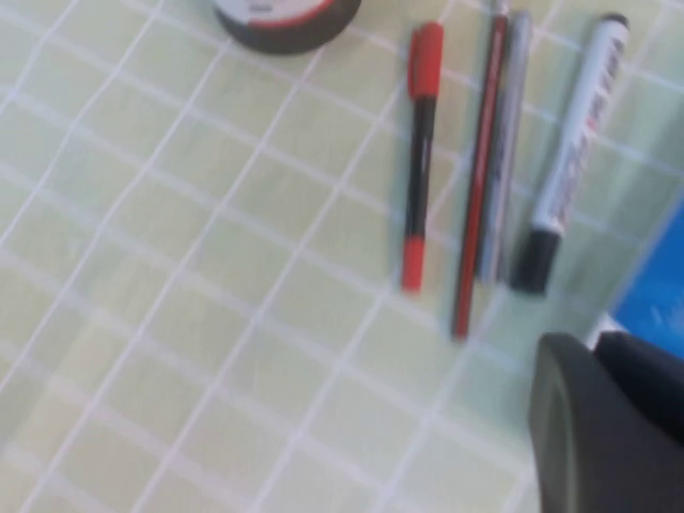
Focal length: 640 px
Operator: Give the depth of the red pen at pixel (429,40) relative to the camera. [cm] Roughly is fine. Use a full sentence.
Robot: The red pen at pixel (429,40) appears at a camera distance of 33 cm.
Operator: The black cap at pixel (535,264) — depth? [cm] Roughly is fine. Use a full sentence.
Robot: In camera coordinates, the black cap at pixel (535,264) has a depth of 30 cm.
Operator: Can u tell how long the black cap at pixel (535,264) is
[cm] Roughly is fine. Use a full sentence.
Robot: The object referred to as the black cap at pixel (535,264) is roughly 3 cm long.
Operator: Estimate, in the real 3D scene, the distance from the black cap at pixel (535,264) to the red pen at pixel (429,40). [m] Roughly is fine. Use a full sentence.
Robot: The actual distance between the black cap at pixel (535,264) and the red pen at pixel (429,40) is close to 0.13 m.
